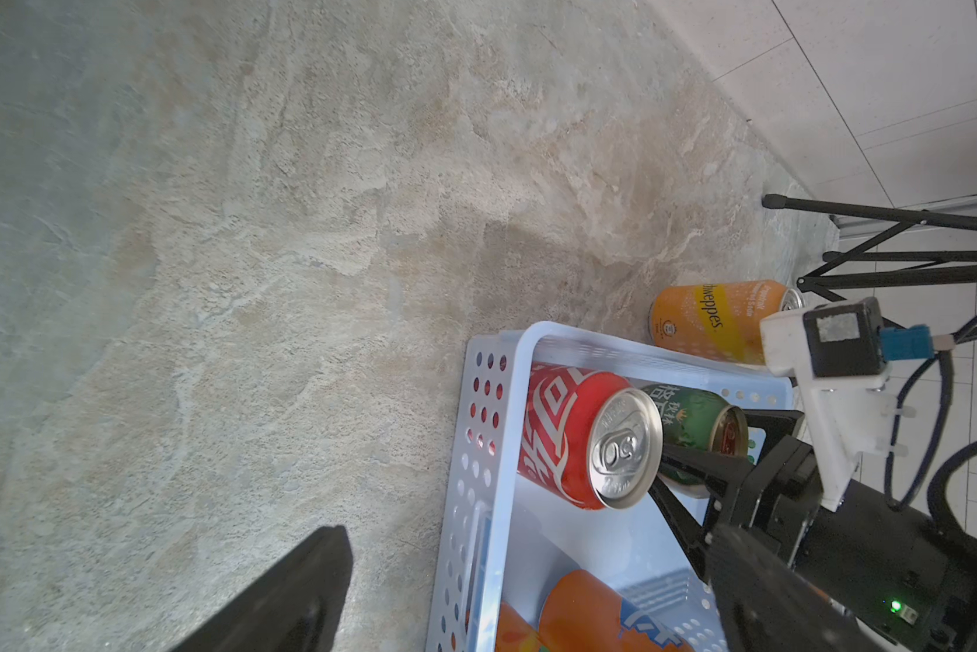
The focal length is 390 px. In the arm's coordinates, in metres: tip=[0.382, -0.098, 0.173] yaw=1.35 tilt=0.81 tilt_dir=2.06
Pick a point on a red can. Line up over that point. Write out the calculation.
Red can: pixel (568, 436)
Spot straight below the gripper: (356, 421)
Error right in the image ≈ 0.063 m
Error up in the image ≈ 0.004 m
Image right, in the arm's axes = (cos(yaw), sin(yaw)) = (cos(1.35), sin(1.35)) = (0.219, 0.976)
Image up, in the arm's axes = (-sin(yaw), cos(yaw)) = (-0.976, 0.219)
Move = error right * image right + error up * image up = 0.063 * (0.219, 0.976) + 0.004 * (-0.976, 0.219) = (0.010, 0.062) m
Goal = tip + move = (0.382, -0.098) + (0.010, 0.062) = (0.392, -0.036) m
Distance to move = sqrt(0.010^2 + 0.062^2) = 0.063 m
Lined up before the move (within 0.02 m)? 0.063 >= 0.02, so no
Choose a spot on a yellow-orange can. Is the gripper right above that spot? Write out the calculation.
Yellow-orange can: pixel (715, 320)
Spot straight below the gripper: (356, 421)
Error right in the image ≈ 0.255 m
Error up in the image ≈ 0.054 m
Image right, in the arm's axes = (cos(yaw), sin(yaw)) = (cos(1.35), sin(1.35)) = (0.219, 0.976)
Image up, in the arm's axes = (-sin(yaw), cos(yaw)) = (-0.976, 0.219)
Move = error right * image right + error up * image up = 0.255 * (0.219, 0.976) + 0.054 * (-0.976, 0.219) = (0.003, 0.261) m
Goal = tip + move = (0.382, -0.098) + (0.003, 0.261) = (0.385, 0.163) m
Distance to move = sqrt(0.003^2 + 0.261^2) = 0.261 m
Lined up (within 0.02 m)? 0.261 >= 0.02, so no
